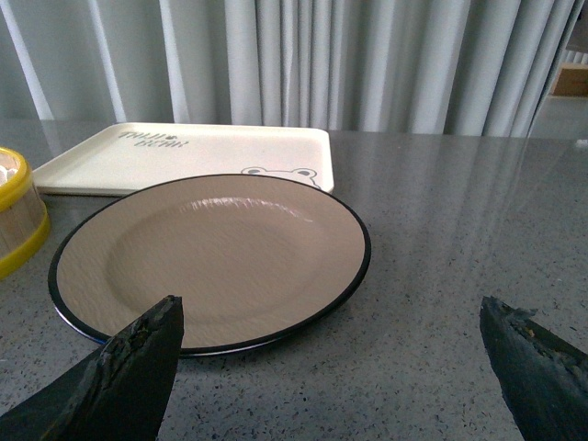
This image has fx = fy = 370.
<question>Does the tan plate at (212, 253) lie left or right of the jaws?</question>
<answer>left</answer>
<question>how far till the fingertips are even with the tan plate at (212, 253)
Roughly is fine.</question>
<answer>18 centimetres</answer>
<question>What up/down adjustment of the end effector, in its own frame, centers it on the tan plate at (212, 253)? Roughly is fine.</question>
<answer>down: 10 centimetres</answer>
